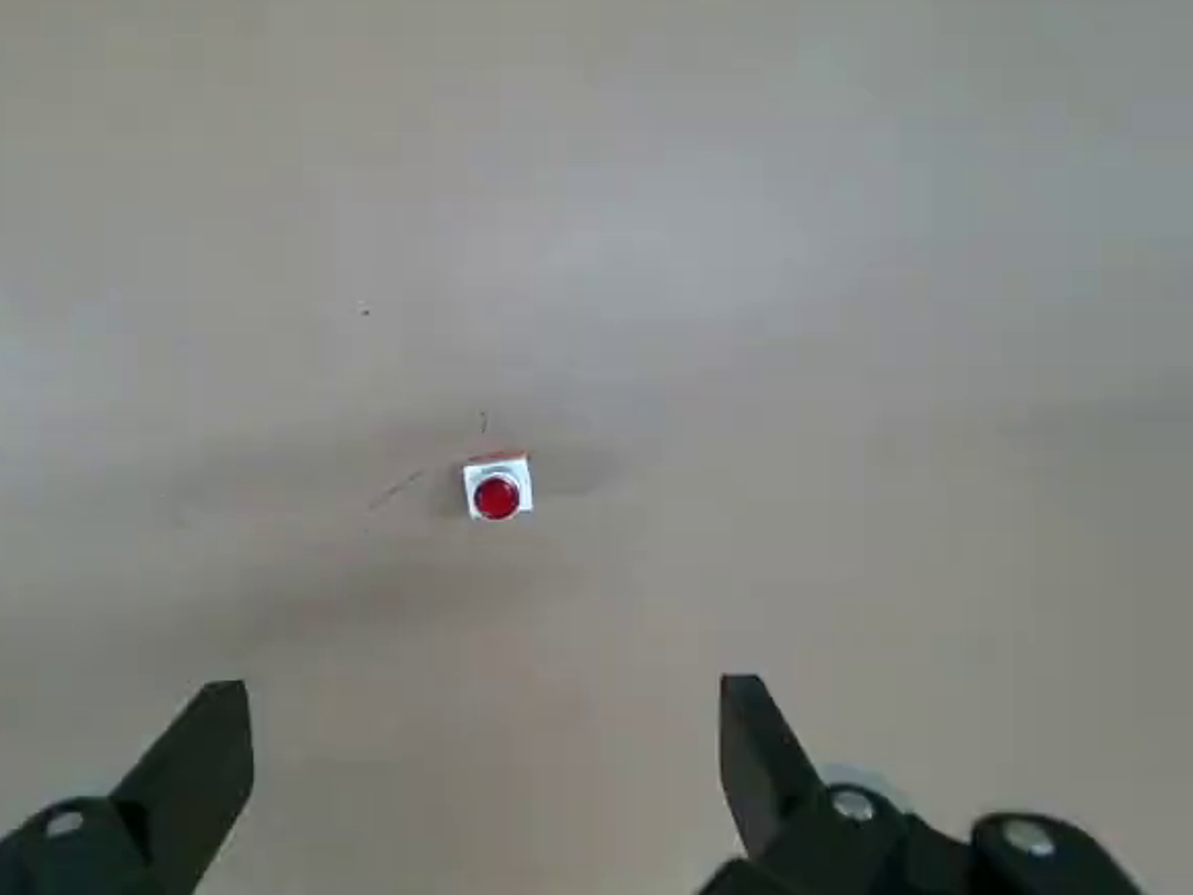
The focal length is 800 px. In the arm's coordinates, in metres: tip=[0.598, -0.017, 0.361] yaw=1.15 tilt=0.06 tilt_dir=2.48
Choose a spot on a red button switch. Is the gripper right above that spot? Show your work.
Red button switch: pixel (495, 493)
Spot straight below the gripper: (516, 467)
Error right in the picture ≈ -0.011 m
Error up in the picture ≈ -0.010 m
Picture right, in the arm's axes = (cos(yaw), sin(yaw)) = (cos(1.15), sin(1.15)) = (0.408, 0.913)
Picture up, in the arm's axes = (-sin(yaw), cos(yaw)) = (-0.913, 0.408)
Move = error right × picture right + error up × picture up = -0.011 × (0.408, 0.913) + (-0.010) × (-0.913, 0.408) = (0.005, -0.014) m
Target = tip + move = (0.598, -0.017) + (0.005, -0.014) = (0.603, -0.031) m
Distance to move = √(0.005² + (-0.014)²) = 0.015 m
Lined up (within 0.02 m)? 0.015 < 0.02, so yes
